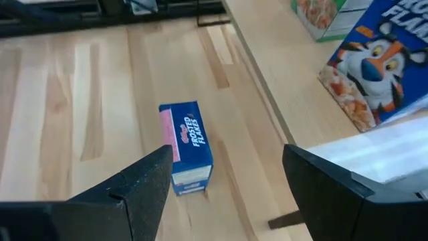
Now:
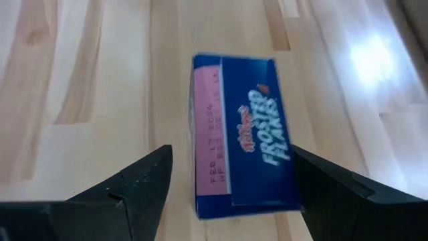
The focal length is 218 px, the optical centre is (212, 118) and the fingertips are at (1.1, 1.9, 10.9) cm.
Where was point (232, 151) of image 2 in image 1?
[179, 144]
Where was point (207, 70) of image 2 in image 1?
[165, 111]
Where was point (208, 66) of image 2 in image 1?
[165, 109]
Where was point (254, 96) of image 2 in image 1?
[186, 119]
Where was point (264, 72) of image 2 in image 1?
[191, 108]
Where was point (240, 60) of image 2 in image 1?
[179, 104]
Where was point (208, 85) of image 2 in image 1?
[166, 118]
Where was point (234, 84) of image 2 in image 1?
[177, 115]
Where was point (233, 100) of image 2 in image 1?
[177, 122]
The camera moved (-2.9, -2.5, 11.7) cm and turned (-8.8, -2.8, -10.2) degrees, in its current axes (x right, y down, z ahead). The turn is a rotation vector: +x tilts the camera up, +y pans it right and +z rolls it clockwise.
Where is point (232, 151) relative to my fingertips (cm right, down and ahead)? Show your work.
Same point in image 1: (179, 144)
Lens distortion: small
With the camera's turn undone = (179, 144) rotated by (8.8, 2.8, 10.2) degrees = (189, 105)
Parallax in y = 105 - 151 = -46 px
Pixels from centre = 105 - 118 = -13 px
Depth = (focal length · move down - pixels from centre · move ahead) / parallax = (218 · (-2.5) - (-13) · 11.7) / (-46) = (-545 - (-152.1)) / (-46) = -392.9 / (-46) = 8.5 cm
Right of the camera = (x - centre x) · depth / focal length = (232 - 212) · 8.5 / 218 = 0.8 cm
Down from the camera = (y - centre y) · depth / focal length = (151 - 118) · 8.5 / 218 = 1.3 cm
From the fingertips = (right, down, depth) - fingertips = (0.8, 1.3, 8.5) - (1.1, 1.9, 10.9) = (-0.3, -0.6, -2.4) cm
Between the fingers? maybe
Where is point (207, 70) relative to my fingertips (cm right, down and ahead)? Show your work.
Same point in image 1: (165, 111)
Lens distortion: small
With the camera's turn undone = (165, 111) rotated by (8.8, 2.8, 10.2) degrees = (180, 70)
Parallax in x = 180 - 207 = -27 px
Pixels from centre = 180 - 212 = -32 px
Depth = (focal length · move right - pixels from centre · move ahead) / parallax = (218 · (-2.9) - (-32) · 11.7) / (-27) = (-632.2 - (-374.4)) / (-27) = -257.8 / (-27) = 9.5 cm
Right of the camera = (x - centre x) · depth / focal length = (207 - 212) · 9.5 / 218 = -0.2 cm
Down from the camera = (y - centre y) · depth / focal length = (70 - 118) · 9.5 / 218 = -2.1 cm
From the fingertips = (right, down, depth) - fingertips = (-0.2, -2.1, 9.5) - (1.1, 1.9, 10.9) = (-1.3, -4.0, -1.4) cm
Between the fingers? no
